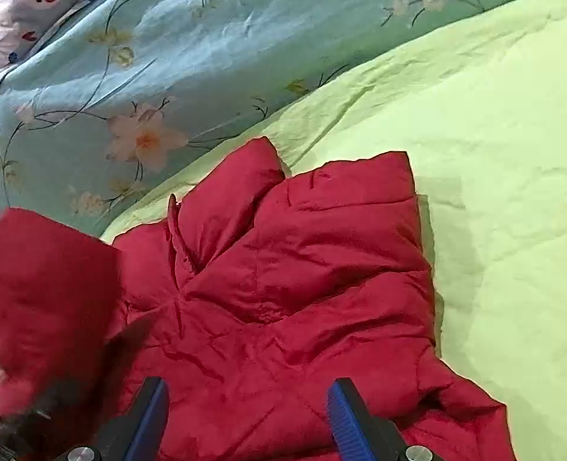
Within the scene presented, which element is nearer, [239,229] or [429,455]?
[429,455]

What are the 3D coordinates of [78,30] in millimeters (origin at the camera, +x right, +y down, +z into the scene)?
(-242, -263, 356)

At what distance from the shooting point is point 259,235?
0.836 feet

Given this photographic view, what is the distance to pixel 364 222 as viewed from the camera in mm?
216

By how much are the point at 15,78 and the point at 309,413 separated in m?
0.530

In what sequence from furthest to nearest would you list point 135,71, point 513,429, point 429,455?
point 135,71, point 513,429, point 429,455

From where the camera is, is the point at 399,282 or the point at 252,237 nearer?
the point at 399,282

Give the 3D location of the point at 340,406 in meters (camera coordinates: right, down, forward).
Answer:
(0.018, 0.051, 0.097)

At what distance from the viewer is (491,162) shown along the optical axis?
0.251m

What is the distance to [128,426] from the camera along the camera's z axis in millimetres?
77

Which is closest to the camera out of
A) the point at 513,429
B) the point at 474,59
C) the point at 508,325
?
the point at 513,429

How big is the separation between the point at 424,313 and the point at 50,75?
49.4 cm

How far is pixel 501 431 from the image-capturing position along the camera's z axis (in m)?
0.122

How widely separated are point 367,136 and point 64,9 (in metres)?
0.419

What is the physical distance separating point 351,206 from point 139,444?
0.184 m

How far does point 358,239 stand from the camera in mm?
214

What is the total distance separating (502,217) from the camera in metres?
0.222

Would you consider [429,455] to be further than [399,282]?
No

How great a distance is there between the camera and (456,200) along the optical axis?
0.255 metres

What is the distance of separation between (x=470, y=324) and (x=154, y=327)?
0.247m

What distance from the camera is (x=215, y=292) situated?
0.282m

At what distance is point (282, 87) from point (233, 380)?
0.335m

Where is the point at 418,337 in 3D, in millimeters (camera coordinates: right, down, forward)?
(75, 56, 185)
